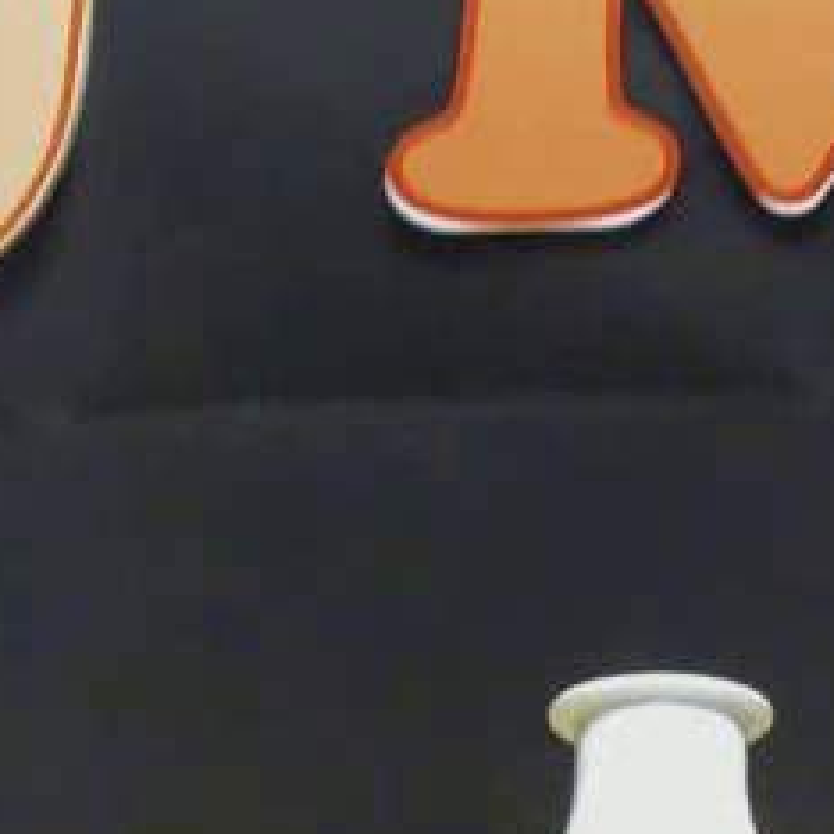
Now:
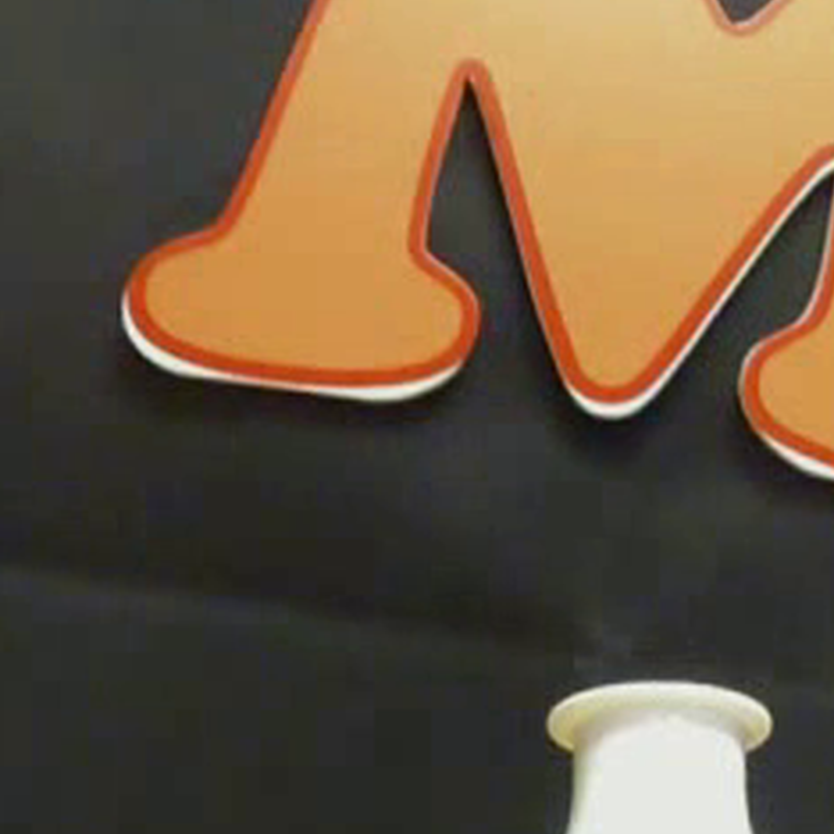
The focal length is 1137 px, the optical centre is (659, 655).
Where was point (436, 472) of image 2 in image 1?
[666, 276]
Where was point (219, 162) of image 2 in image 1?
[433, 58]
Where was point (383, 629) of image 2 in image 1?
[653, 404]
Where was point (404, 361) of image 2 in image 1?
[627, 194]
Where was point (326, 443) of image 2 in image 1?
[574, 267]
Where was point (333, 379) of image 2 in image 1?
[572, 216]
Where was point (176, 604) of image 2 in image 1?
[486, 410]
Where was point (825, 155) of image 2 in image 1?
out of view
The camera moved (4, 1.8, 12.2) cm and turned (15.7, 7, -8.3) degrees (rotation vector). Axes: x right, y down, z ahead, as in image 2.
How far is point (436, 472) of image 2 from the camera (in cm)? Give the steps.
In image 1: (666, 276)
Lens distortion: too large to triangulate
Depth by eye ≈ 38.8 cm
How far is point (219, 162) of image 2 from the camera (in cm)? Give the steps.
In image 1: (433, 58)
Lens distortion: too large to triangulate
Depth by eye ≈ 35.9 cm
